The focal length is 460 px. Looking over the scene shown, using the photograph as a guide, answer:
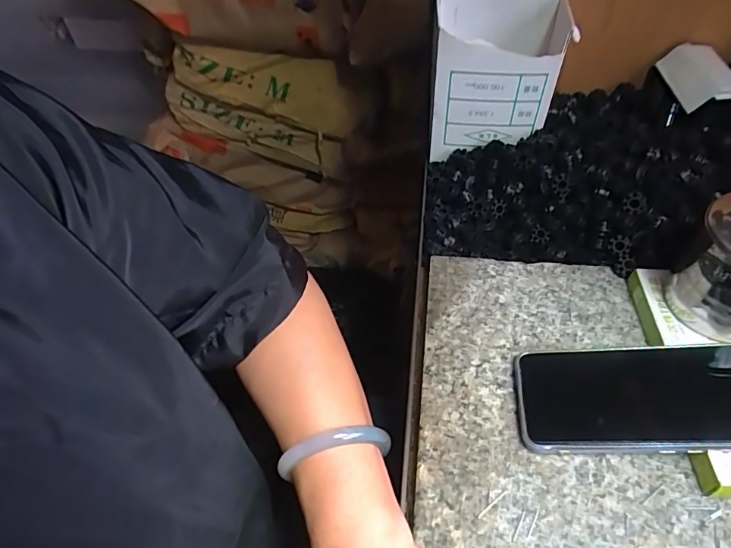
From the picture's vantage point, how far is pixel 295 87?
103.1 centimetres

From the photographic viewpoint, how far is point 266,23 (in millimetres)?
928

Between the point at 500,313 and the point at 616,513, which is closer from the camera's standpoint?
the point at 616,513

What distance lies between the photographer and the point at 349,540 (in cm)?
23.8

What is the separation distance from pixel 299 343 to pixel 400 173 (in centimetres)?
91.9

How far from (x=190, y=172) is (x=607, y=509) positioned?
1.103ft

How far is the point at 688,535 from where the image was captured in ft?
0.839

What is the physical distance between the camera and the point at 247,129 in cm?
116.8

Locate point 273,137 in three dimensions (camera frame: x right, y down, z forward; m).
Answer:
(-0.219, -0.328, 1.162)

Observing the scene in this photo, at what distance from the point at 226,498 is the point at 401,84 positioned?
2.856ft

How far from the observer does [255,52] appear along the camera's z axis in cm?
99.3

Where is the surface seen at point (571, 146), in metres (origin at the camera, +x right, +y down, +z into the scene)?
(0.204, -0.125, 0.449)

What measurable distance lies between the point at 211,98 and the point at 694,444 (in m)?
1.135

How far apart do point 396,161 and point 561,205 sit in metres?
0.737

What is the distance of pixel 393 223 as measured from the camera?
1.287 m

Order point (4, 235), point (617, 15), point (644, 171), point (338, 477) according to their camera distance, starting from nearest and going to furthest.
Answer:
point (4, 235)
point (338, 477)
point (644, 171)
point (617, 15)

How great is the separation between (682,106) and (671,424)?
309 millimetres

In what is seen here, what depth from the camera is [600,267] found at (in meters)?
0.398

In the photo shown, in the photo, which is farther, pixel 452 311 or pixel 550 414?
pixel 452 311

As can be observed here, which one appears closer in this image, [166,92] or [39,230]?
[39,230]

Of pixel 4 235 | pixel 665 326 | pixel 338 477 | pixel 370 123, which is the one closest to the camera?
pixel 4 235

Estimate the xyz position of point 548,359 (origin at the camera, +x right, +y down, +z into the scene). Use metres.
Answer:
(0.136, 0.064, 0.330)

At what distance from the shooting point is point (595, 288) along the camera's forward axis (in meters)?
0.386
